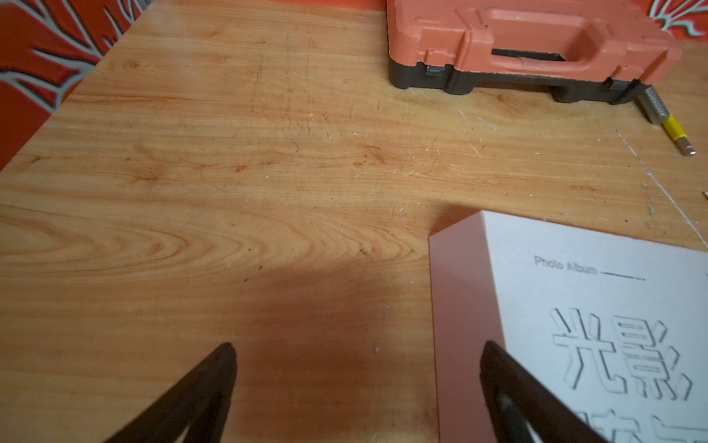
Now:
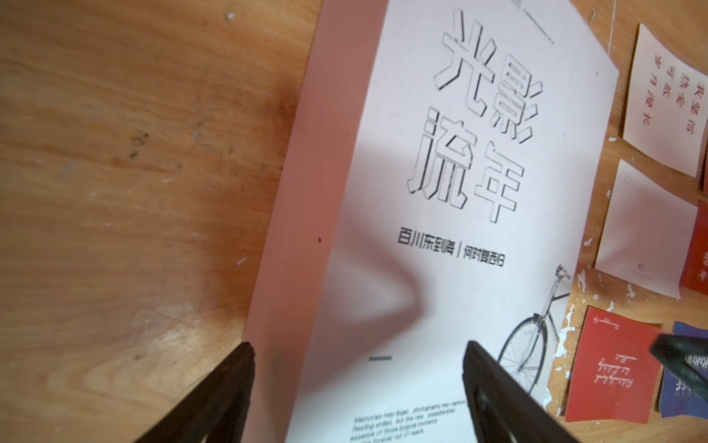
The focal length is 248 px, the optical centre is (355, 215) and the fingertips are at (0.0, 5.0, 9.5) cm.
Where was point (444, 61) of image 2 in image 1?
[565, 358]
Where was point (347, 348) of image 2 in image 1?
out of view
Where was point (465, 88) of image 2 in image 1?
[594, 373]
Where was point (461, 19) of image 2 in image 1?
[558, 315]
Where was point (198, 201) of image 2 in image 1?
out of view
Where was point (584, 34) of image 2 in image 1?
[668, 252]
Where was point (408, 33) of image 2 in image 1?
[527, 354]
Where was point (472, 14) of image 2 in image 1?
[564, 305]
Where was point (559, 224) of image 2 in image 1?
out of view
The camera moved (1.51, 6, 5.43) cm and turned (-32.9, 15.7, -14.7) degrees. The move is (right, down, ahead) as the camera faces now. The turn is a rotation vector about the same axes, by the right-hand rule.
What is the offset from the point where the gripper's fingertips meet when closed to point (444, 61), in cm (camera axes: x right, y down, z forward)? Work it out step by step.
Same point in image 1: (565, 358)
Lens distortion: small, but non-square pixels can throw off triangulation
Depth by eye: about 10.1 cm
Right of the camera: about 3.6 cm
Down from the camera: about -5.9 cm
From the fingertips = (right, down, depth) - fingertips = (3.6, -5.9, 10.1) - (0.0, 5.0, 9.5) = (3.6, -10.9, 0.6) cm
Between the fingers? no
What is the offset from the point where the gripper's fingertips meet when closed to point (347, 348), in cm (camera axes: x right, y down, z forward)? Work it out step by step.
Same point in image 1: out of view, so can't triangulate
Depth by eye: about 10.9 cm
Right of the camera: about -0.4 cm
Down from the camera: about 5.5 cm
From the fingertips = (right, down, depth) - fingertips = (-0.4, 5.5, 10.9) - (0.0, 5.0, 9.5) = (-0.4, 0.5, 1.4) cm
Between the fingers? maybe
